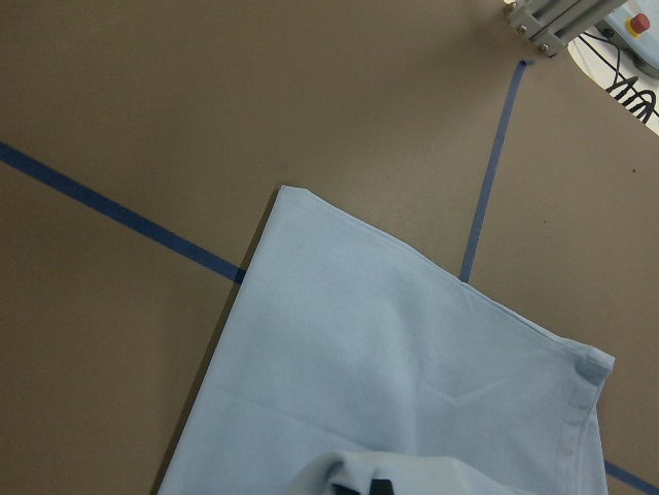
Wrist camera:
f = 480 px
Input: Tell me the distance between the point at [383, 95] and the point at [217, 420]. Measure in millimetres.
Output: It's about 287 mm.
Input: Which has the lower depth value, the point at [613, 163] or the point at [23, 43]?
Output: I'd say the point at [23, 43].
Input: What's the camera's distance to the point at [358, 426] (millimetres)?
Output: 326 mm or so.
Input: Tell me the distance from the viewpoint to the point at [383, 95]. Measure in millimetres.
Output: Approximately 409 mm.
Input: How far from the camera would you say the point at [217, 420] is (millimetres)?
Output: Estimated at 288 mm.
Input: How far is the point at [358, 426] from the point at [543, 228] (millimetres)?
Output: Somewhere around 265 mm.
